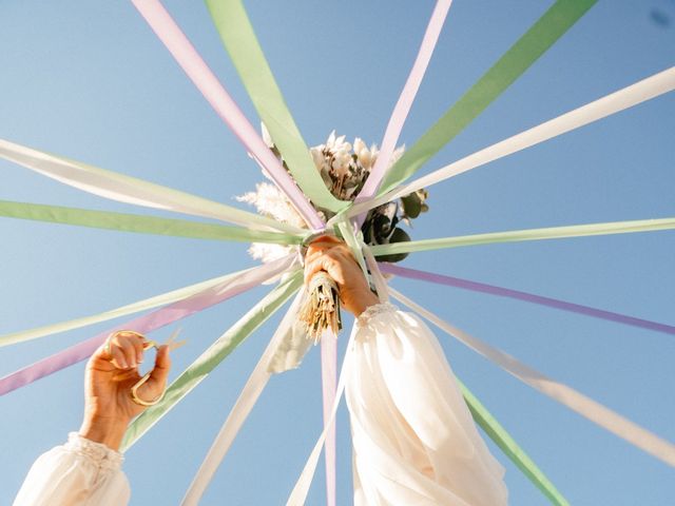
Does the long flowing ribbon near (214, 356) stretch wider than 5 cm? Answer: nope
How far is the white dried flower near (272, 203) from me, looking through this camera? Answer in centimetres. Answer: approximately 114.5 cm
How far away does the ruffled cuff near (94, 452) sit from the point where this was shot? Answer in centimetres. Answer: approximately 80.3 cm
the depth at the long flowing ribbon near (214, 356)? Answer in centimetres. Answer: approximately 110.7 cm
